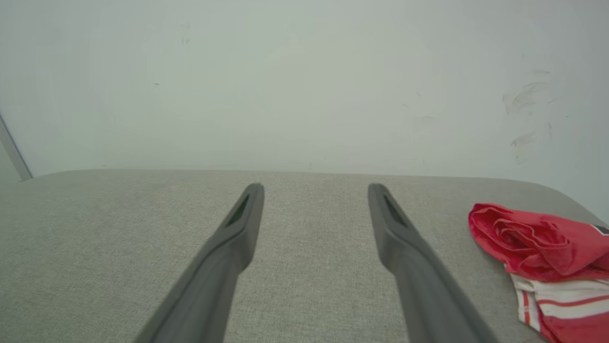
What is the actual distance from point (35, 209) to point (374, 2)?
0.699 metres

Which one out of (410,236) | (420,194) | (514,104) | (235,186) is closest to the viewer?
(410,236)

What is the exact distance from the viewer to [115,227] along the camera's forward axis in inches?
14.13

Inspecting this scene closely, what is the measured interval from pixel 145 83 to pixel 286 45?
1.240 feet

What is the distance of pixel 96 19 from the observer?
0.632 meters

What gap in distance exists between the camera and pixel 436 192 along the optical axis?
15.88 inches

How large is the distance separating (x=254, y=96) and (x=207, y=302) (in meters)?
0.609

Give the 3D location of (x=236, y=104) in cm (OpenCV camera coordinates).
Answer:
(-16.3, -16.2, 64.3)

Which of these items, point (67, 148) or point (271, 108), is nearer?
point (271, 108)

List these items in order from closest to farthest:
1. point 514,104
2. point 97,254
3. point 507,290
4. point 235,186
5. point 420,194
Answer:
1. point 507,290
2. point 97,254
3. point 420,194
4. point 235,186
5. point 514,104

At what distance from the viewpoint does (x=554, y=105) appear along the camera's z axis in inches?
19.90

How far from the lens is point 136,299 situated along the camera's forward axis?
25.0 cm

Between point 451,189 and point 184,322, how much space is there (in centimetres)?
43.7

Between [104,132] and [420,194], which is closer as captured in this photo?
[420,194]

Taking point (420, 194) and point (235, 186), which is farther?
point (235, 186)

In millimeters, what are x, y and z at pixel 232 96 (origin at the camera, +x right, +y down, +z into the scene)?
(-171, -180, 637)

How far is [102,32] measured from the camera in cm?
64.3

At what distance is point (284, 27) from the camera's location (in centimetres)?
55.7

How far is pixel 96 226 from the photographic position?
36.3cm

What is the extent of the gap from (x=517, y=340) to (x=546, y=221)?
0.358 feet

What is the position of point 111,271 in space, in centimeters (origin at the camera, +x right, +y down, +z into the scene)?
(-20.8, 10.8, 28.3)

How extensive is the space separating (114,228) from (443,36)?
64.5cm

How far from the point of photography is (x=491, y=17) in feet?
1.558
